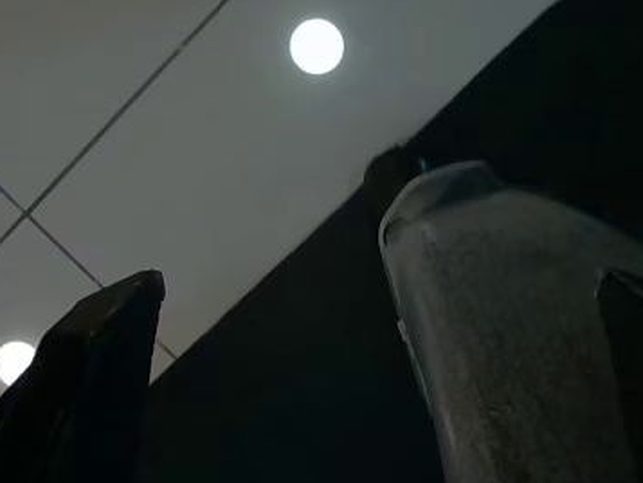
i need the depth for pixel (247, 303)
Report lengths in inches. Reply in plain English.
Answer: Somewhere near 25.6 in.
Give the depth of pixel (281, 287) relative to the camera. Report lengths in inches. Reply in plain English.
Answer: About 25.5 in from the camera.
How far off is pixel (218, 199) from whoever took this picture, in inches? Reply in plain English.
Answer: Close to 24.9 in.
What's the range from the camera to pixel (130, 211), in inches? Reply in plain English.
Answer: Maybe 25.2 in.
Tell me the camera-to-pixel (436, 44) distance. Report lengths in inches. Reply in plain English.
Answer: The depth is 23.3 in.
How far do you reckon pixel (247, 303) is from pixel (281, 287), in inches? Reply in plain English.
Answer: That's roughly 1.3 in.
